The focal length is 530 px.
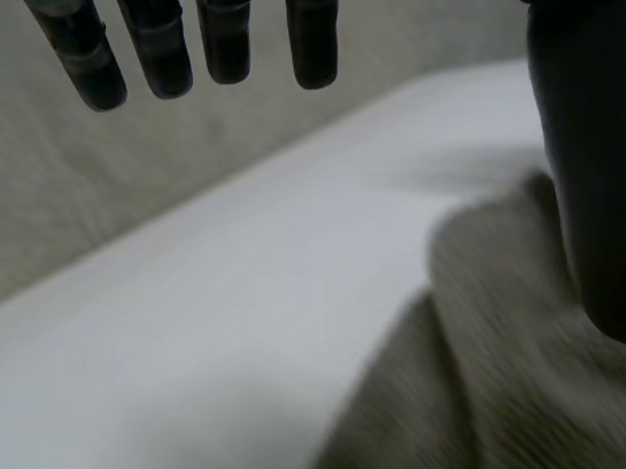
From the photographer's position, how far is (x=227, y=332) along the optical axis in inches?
14.49

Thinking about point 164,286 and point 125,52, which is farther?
point 125,52

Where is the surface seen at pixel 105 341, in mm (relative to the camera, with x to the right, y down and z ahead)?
(-167, 86, 425)

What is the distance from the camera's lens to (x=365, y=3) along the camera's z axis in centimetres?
89.1

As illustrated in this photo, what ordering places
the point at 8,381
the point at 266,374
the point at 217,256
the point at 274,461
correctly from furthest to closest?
the point at 217,256 > the point at 8,381 > the point at 266,374 > the point at 274,461

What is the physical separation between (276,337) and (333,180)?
0.291 meters

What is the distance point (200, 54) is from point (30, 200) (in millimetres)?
291

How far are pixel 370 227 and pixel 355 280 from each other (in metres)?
0.088

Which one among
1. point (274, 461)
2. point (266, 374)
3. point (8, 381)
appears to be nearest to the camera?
point (274, 461)

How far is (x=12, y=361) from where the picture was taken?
0.451 meters

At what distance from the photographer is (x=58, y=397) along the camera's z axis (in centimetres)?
36.8

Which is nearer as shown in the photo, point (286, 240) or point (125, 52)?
point (286, 240)

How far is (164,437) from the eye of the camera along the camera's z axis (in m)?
0.287

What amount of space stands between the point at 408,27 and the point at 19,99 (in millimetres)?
657

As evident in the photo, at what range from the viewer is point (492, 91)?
2.259 feet

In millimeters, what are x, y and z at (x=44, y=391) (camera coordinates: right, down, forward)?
(-194, 114, 381)

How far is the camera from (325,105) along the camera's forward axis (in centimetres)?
86.7

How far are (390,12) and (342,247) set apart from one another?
2.128 ft

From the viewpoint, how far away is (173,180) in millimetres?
727

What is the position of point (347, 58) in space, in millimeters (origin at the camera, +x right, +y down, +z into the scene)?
(59, -295, 884)

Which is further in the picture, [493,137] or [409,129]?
[409,129]

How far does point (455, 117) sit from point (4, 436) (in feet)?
1.847

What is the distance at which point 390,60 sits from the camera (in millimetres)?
943
